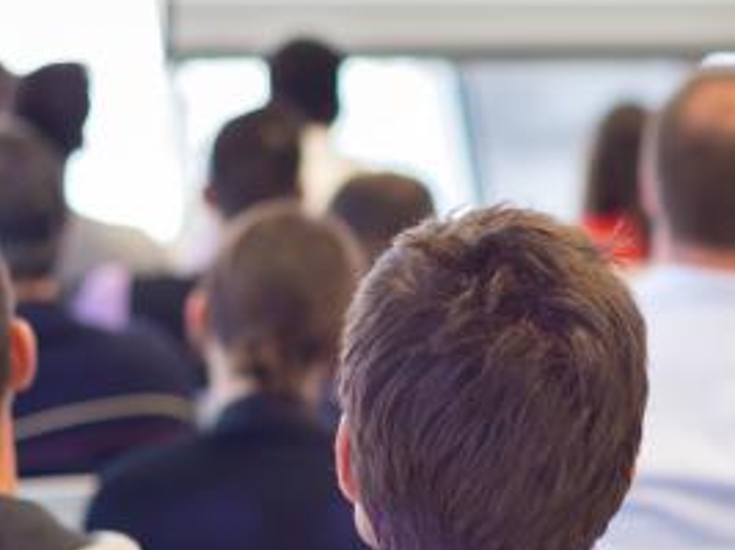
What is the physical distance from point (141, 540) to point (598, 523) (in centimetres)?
186

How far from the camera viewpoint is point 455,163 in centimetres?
1290

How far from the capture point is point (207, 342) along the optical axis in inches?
135

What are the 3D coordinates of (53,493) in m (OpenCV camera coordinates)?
(-0.40, 0.28, 3.43)

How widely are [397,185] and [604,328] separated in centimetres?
307

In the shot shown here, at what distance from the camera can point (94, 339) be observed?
393cm

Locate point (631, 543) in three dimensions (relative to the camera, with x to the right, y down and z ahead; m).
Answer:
(0.32, 0.32, 3.22)

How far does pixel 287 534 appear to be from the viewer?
3244 mm

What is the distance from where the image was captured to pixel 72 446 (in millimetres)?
3921

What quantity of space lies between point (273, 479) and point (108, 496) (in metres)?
0.20

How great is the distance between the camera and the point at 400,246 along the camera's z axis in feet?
4.63

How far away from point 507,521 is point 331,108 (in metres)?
4.48

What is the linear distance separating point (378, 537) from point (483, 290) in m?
0.15

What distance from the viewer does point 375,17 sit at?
6526 mm

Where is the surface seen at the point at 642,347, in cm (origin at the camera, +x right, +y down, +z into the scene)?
(15, 4, 142)

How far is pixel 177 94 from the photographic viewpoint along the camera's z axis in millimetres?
12196

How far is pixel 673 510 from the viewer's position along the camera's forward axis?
3209 mm

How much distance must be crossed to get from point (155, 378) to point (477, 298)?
261cm
